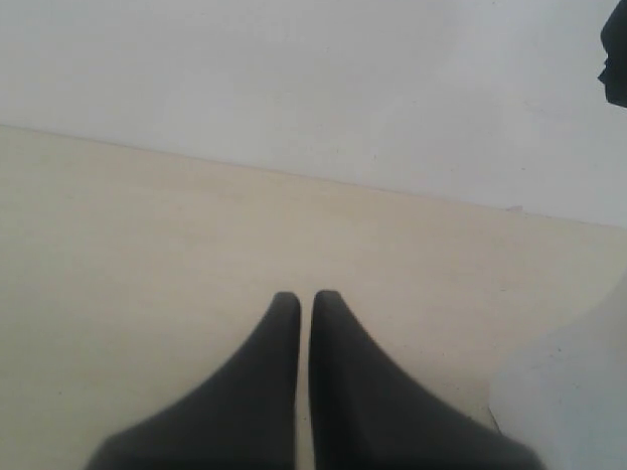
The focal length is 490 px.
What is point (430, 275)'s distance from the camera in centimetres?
55.6

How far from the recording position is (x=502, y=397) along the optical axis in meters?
0.387

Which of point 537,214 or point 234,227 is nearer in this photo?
point 234,227

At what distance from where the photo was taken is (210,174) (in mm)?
631

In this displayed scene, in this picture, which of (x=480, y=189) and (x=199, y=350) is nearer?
(x=199, y=350)

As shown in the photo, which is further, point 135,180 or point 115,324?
point 135,180

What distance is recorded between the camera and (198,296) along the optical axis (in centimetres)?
42.9

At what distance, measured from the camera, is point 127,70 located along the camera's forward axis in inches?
23.20

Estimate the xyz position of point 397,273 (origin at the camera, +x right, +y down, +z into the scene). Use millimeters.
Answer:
(90, 41, 538)

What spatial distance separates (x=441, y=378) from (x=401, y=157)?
361mm

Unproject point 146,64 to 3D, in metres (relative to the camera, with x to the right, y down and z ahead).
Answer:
(-0.200, -0.203, 0.587)

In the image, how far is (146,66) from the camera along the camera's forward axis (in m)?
0.588

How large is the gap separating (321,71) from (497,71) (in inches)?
9.13

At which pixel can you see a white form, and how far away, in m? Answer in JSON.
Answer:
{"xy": [586, 398], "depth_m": 0.315}

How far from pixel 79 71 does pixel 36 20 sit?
0.066m

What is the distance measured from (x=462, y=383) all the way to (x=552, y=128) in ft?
1.484

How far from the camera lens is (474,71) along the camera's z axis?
0.638 meters

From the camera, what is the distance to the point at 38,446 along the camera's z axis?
29.4 centimetres
